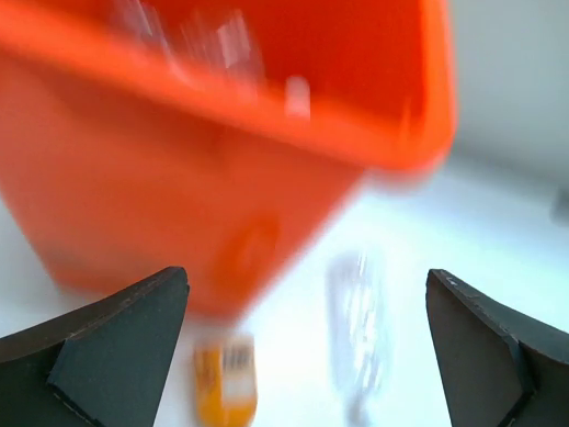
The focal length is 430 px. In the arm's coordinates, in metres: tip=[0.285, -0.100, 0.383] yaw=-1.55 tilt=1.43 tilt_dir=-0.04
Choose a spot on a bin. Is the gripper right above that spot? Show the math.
Bin: pixel (128, 170)
Spot straight below the gripper: (180, 415)
Gap right in the image ≈ -0.077 m
Gap up in the image ≈ 0.100 m
Image right, in the arm's axes = (cos(yaw), sin(yaw)) = (cos(-1.55), sin(-1.55)) = (0.021, -1.000)
Image up, in the arm's axes = (-sin(yaw), cos(yaw)) = (1.000, 0.021)
Move = gap right × image right + gap up × image up = -0.077 × (0.021, -1.000) + 0.100 × (1.000, 0.021) = (0.098, 0.079) m
Target = tip + move = (0.285, -0.100) + (0.098, 0.079) = (0.383, -0.021) m
Distance to move = √(0.098² + 0.079²) = 0.126 m
Lined up (within 0.02 m)? 0.126 ≥ 0.02, so no
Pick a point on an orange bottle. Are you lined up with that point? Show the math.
Orange bottle: pixel (226, 380)
Spot straight below the gripper: (180, 415)
Gap right in the image ≈ 0.033 m
Gap up in the image ≈ 0.026 m
Image right, in the arm's axes = (cos(yaw), sin(yaw)) = (cos(-1.55), sin(-1.55)) = (0.021, -1.000)
Image up, in the arm's axes = (-sin(yaw), cos(yaw)) = (1.000, 0.021)
Move = gap right × image right + gap up × image up = 0.033 × (0.021, -1.000) + 0.026 × (1.000, 0.021) = (0.027, -0.032) m
Target = tip + move = (0.285, -0.100) + (0.027, -0.032) = (0.312, -0.132) m
Distance to move = √(0.027² + (-0.032)²) = 0.042 m
Lined up (within 0.02 m)? 0.042 ≥ 0.02, so no
